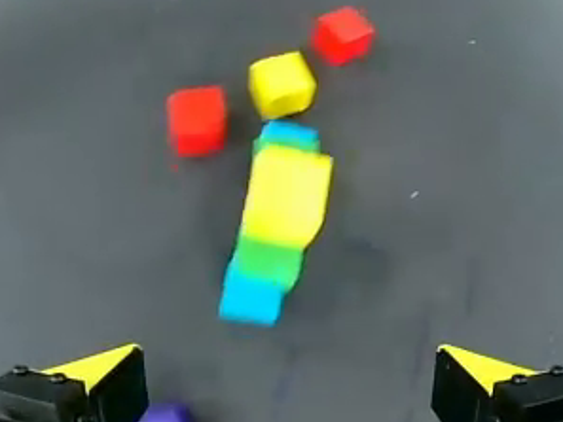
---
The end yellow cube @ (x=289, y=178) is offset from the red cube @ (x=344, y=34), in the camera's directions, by 3.4 cm to the left, 11.3 cm down and 10.2 cm back.
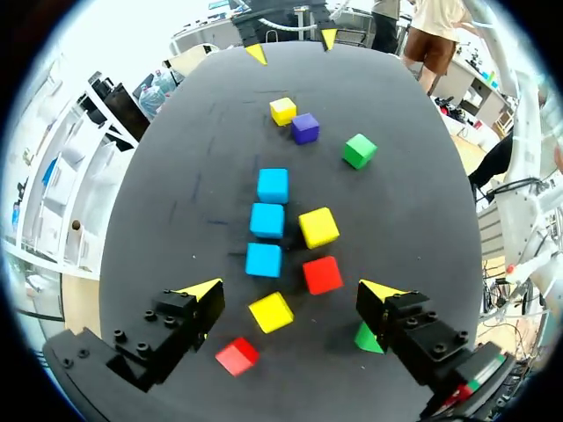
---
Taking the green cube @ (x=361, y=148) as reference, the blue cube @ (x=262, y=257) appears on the left side in the photo.
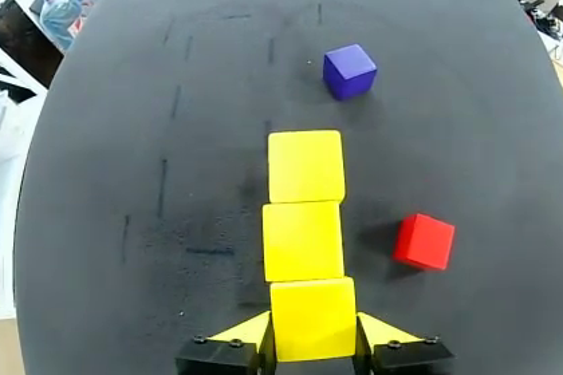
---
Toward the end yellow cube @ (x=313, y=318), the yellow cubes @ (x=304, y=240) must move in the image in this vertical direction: down.
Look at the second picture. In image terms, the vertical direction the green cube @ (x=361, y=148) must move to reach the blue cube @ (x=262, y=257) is down.
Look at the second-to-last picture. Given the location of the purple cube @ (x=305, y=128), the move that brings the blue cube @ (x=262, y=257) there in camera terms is 4.7 cm to the right, 15.6 cm up and 5.2 cm forward.
